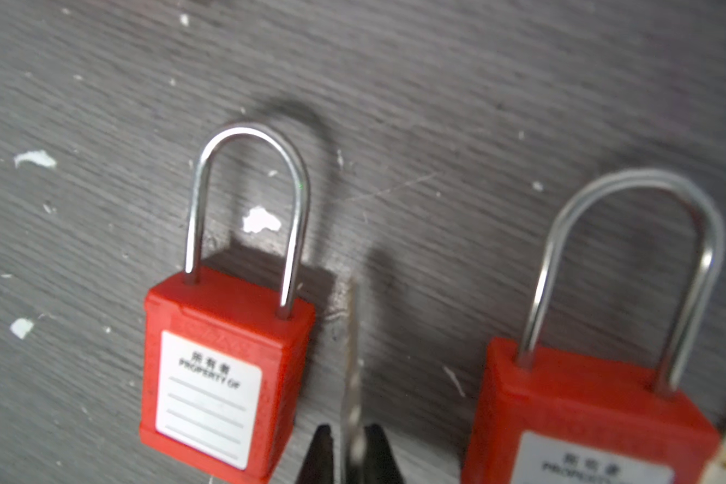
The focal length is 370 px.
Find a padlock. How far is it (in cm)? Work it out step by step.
Location: (227, 332)
Edges: (198, 467), (267, 127)
Apparent span = √((267 - 198)² + (467 - 127)²) = 347 px
Actual span ≈ 8.6 cm
Depth = focal length · actual span / apparent span = 370 · 8.6 / 347 = 9.2 cm
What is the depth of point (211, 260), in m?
0.106
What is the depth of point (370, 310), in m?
0.098
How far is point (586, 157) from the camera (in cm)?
7.7
